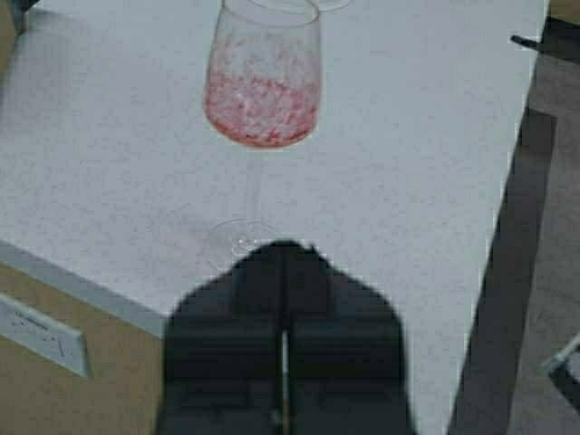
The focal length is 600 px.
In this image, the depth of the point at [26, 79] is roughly 65.6 centimeters.
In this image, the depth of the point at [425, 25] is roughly 90.3 centimeters.
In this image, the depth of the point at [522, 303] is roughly 163.7 centimeters.
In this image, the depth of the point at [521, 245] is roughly 181.7 centimeters.
